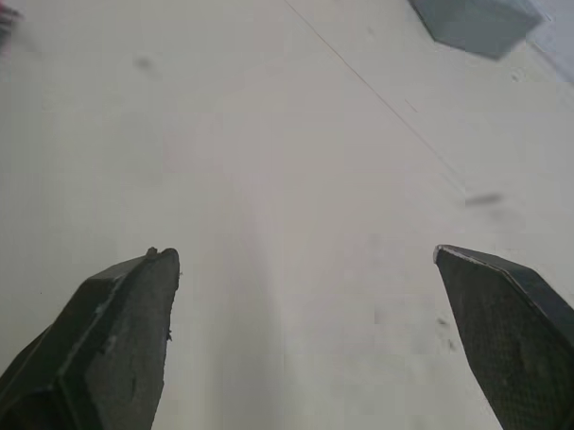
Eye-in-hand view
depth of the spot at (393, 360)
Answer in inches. 7.0 in
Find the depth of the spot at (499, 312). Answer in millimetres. 72 mm
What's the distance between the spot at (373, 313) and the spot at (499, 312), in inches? 4.8 in
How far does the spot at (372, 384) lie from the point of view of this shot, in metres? 0.170 m
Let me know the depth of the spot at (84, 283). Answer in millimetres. 68 mm
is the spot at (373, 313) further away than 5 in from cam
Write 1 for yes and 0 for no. 1
